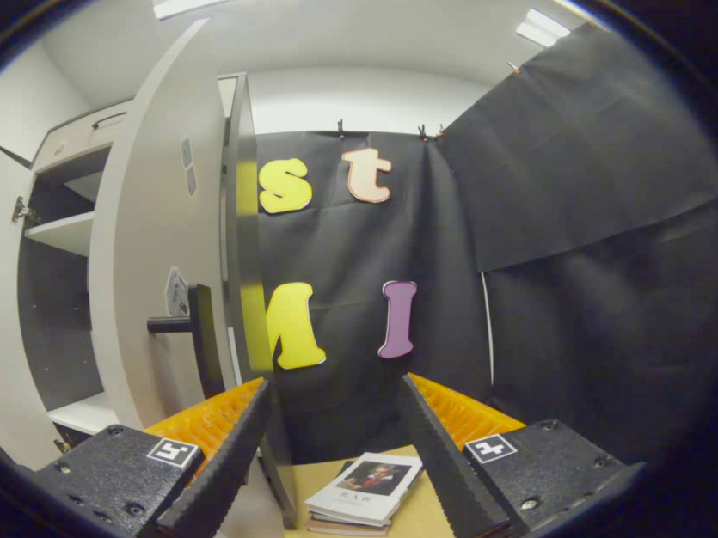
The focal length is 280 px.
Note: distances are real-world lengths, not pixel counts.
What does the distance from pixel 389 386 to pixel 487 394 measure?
41.7 centimetres

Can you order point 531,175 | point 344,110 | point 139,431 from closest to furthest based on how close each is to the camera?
point 139,431 → point 531,175 → point 344,110

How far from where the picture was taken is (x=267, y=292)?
0.79 meters

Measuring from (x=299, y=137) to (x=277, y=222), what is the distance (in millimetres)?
453

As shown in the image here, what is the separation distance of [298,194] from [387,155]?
1.336 ft

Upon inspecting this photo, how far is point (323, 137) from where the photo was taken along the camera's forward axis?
100.0cm

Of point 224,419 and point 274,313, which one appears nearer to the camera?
point 224,419

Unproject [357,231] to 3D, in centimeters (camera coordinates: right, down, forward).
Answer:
(-0.4, -13.8, 88.7)

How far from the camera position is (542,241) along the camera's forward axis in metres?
0.67

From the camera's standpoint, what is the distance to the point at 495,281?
0.87m

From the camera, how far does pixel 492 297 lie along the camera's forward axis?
0.88 m

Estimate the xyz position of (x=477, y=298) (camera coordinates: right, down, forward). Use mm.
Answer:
(424, 116, 908)

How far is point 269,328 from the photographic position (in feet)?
2.52

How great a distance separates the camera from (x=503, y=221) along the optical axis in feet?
2.63

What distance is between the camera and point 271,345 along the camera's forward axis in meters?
0.76

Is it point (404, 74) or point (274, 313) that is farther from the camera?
point (404, 74)

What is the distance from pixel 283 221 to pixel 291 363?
0.51 meters

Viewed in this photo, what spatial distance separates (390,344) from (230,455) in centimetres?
82.5

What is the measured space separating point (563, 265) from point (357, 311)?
2.114ft

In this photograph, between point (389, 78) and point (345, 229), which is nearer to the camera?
point (345, 229)

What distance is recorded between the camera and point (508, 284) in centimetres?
81.6

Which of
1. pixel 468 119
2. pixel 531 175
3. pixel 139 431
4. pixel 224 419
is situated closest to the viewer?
pixel 139 431

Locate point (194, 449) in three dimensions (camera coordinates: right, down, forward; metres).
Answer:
(-0.053, 0.069, 0.060)
